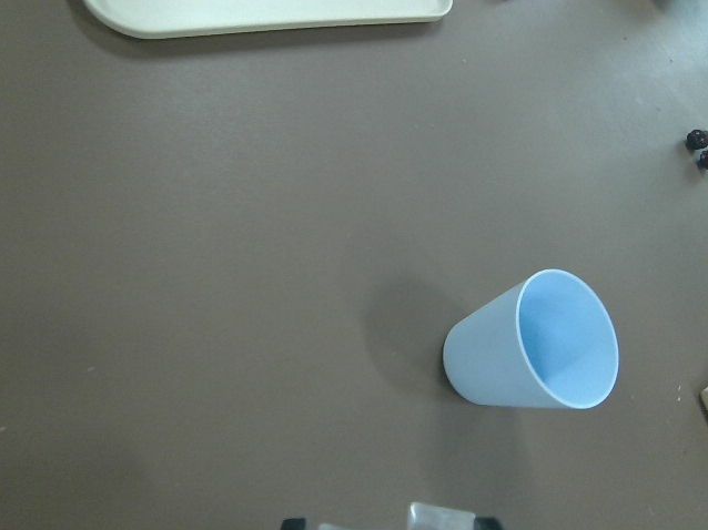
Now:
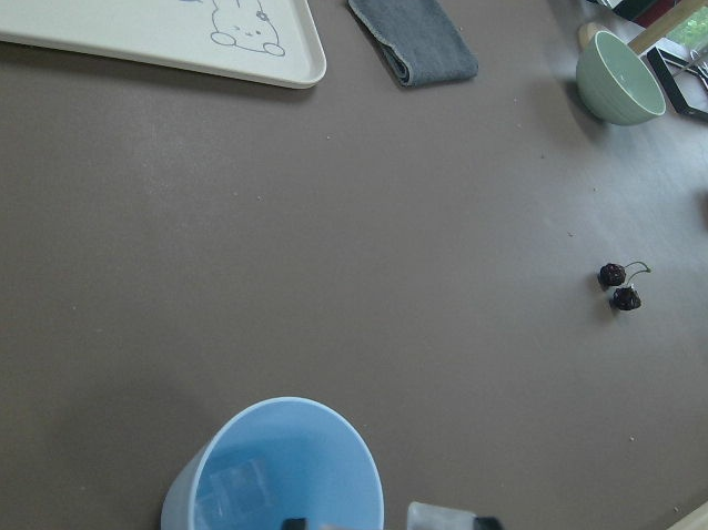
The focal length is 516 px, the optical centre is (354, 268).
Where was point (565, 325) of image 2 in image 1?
[666, 190]
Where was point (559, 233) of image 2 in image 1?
[649, 109]
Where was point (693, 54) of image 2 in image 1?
out of view
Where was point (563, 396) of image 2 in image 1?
[673, 249]
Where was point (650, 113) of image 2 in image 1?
out of view
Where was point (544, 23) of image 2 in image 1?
out of view
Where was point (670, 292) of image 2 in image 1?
out of view
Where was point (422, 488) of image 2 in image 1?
hidden
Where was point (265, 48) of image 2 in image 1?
out of view
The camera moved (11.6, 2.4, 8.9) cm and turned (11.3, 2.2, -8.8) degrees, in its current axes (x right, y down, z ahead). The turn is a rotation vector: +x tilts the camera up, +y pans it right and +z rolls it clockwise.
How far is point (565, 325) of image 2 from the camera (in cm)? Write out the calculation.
Match in image 1: (666, 190)
Lens distortion: small
Corrected for the turn = (666, 190) rotated by (-11.3, -2.2, 8.8) degrees = (640, 339)
Parallax in x = 640 − 565 = 75 px
Pixels from centre = 640 − 354 = 286 px
Depth = (focal length × move right − pixels from centre × move ahead) ÷ parallax = (516 × 11.6 − 286 × 8.9) ÷ 75 = (5985.6 − 2545.4) ÷ 75 = 3440.2 ÷ 75 = 45.9 cm
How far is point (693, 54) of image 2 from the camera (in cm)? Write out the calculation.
Match in image 1: out of view, so can't triangulate
Depth ≈ 105.7 cm
